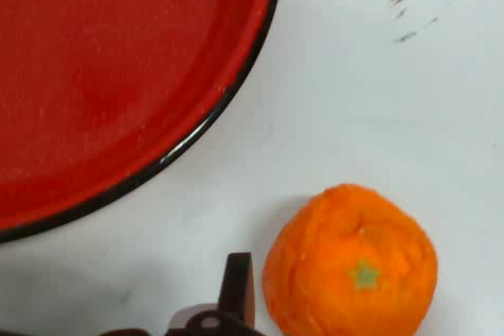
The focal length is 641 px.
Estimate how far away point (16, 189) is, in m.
0.234
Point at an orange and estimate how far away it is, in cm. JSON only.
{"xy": [351, 272], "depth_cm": 20.0}
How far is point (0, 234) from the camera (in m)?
0.209
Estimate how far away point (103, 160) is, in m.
0.239
